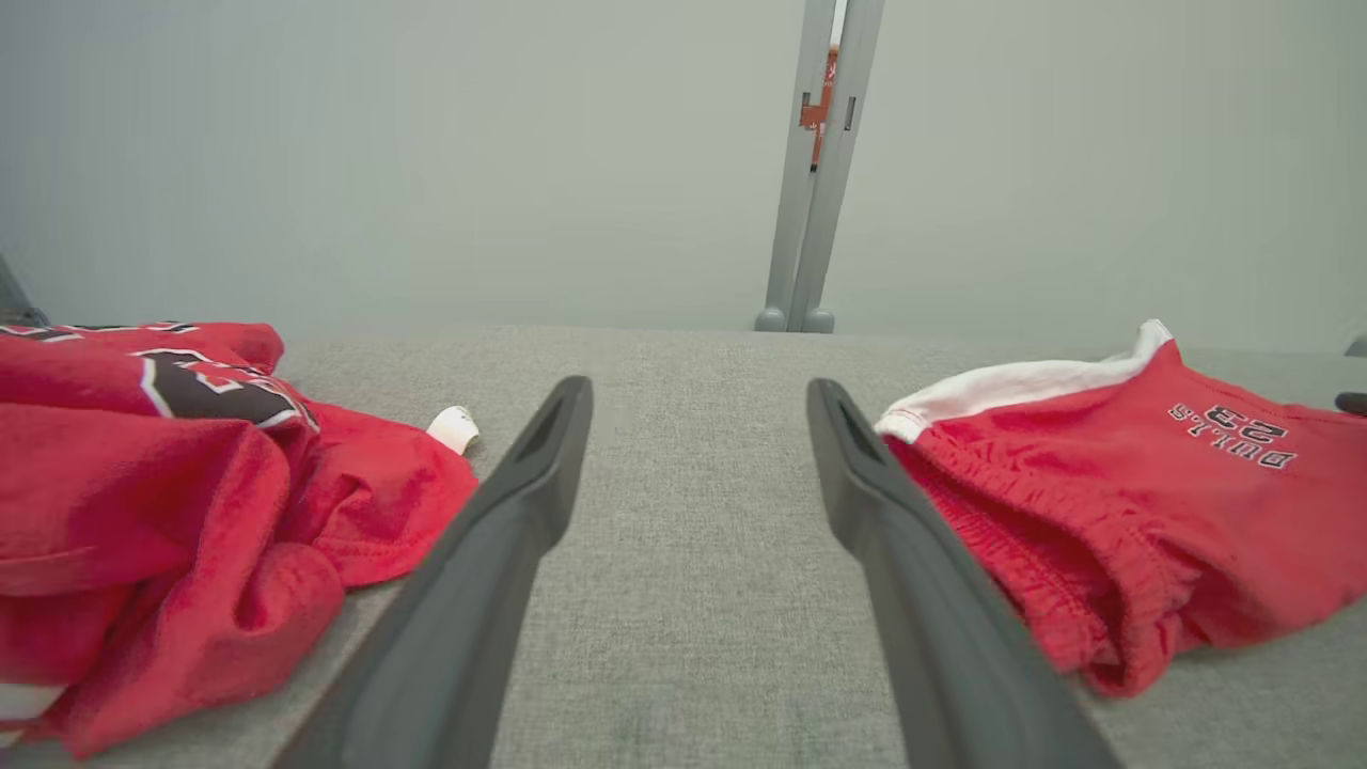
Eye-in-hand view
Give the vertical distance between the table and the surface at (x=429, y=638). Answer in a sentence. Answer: It's 11.9 centimeters up.
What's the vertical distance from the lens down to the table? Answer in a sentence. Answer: The camera is at 17.5 centimeters.
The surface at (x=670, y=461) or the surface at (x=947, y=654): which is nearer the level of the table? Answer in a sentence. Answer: The surface at (x=670, y=461) is lower.
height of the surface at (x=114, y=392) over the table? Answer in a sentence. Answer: Its height is 8.7 centimeters.
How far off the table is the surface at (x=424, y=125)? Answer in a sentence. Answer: It's 9.0 centimeters up.
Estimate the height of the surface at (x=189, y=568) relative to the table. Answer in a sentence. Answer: It's 3.5 centimeters up.
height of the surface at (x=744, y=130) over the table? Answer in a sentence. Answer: It's 8.8 centimeters up.
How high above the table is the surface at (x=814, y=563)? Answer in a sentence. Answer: Its height is 0.0 centimeters.
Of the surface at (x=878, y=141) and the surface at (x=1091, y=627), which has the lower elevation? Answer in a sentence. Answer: The surface at (x=1091, y=627) is lower.
